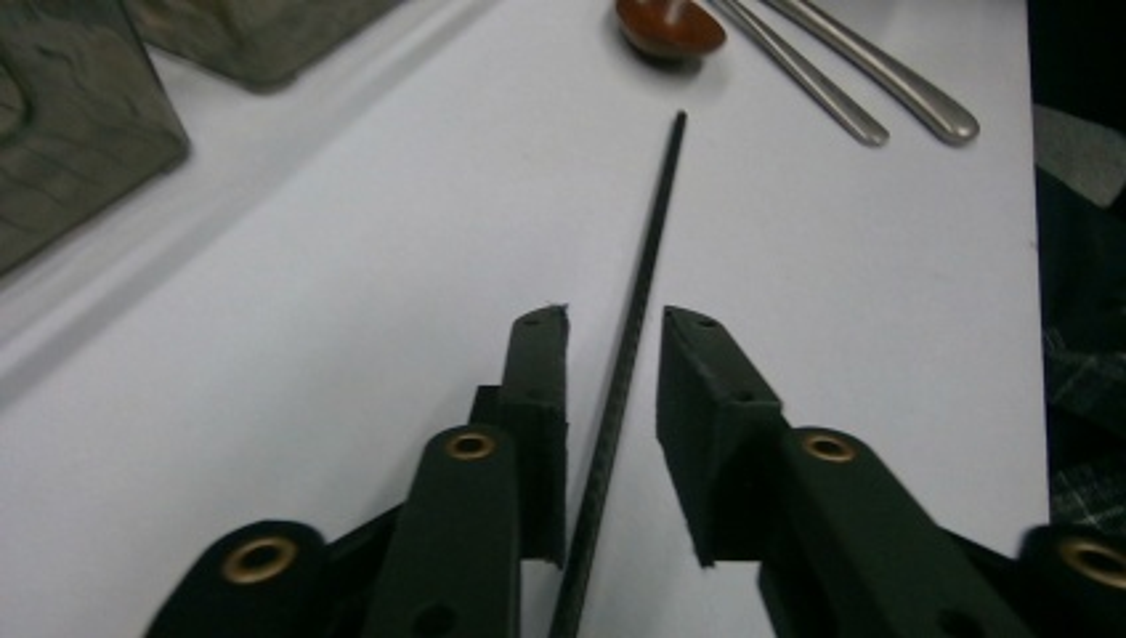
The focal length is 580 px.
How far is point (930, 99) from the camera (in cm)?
23.4
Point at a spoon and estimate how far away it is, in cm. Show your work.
Position in the image: (670, 30)
Edges: (622, 30), (723, 30)
Size in pixels = 723 − 622 = 101 px
Physical size ≈ 4.1 cm
Distance = focal length × physical size ÷ size in pixels = 580 × 4.1 ÷ 101 = 23.5 cm
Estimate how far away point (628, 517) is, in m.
0.133
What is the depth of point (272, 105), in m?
0.201
